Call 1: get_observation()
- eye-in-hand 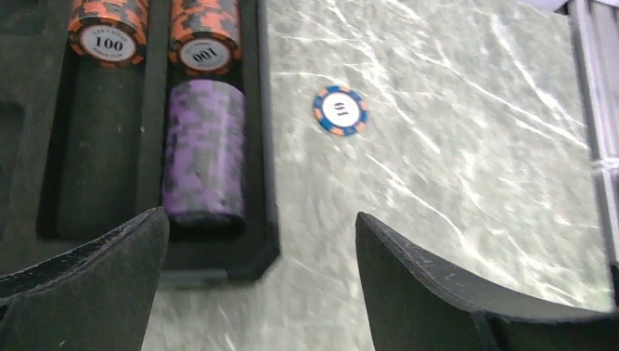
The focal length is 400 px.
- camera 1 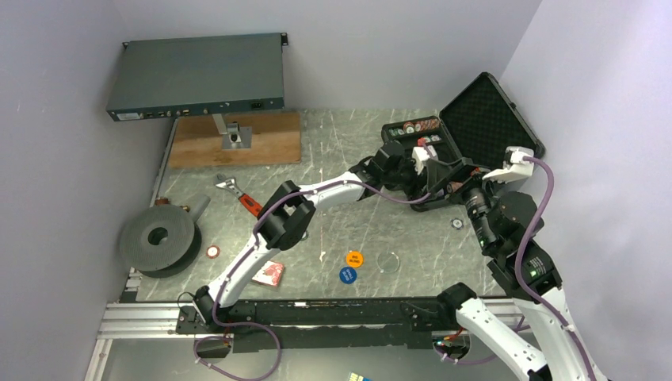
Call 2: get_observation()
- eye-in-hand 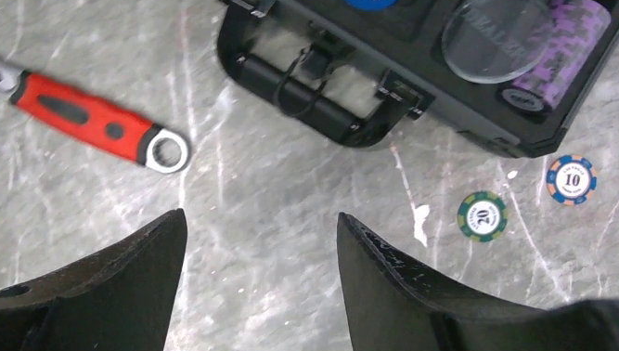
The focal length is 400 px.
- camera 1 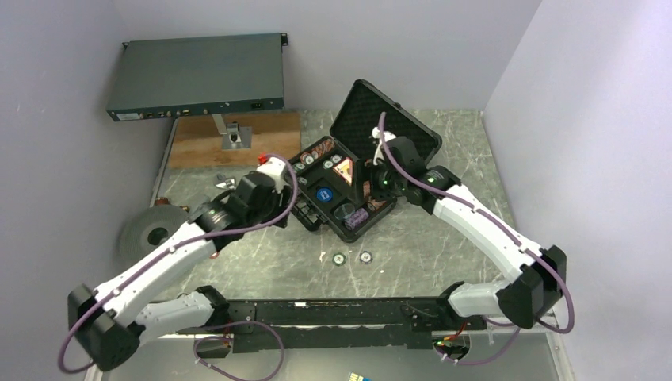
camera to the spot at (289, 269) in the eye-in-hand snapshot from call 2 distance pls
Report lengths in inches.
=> roughly 12.4 in
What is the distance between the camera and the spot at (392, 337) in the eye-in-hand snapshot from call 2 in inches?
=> roughly 3.2 in
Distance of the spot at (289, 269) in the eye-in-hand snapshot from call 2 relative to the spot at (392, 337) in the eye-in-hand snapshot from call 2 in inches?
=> roughly 9.4 in
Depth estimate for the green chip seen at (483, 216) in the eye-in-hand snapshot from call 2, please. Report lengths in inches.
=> roughly 12.9 in
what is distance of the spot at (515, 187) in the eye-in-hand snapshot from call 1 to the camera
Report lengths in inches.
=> roughly 12.4 in
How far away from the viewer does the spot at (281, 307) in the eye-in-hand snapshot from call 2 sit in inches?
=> roughly 12.4 in
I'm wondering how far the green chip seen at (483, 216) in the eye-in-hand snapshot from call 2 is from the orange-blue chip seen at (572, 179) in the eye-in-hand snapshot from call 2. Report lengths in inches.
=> roughly 3.1 in
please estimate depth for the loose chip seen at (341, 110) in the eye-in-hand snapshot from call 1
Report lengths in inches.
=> roughly 11.5 in
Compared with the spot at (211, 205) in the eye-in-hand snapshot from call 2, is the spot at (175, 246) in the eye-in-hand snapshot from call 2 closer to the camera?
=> yes
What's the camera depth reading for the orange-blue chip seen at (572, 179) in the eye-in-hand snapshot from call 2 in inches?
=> roughly 13.2 in
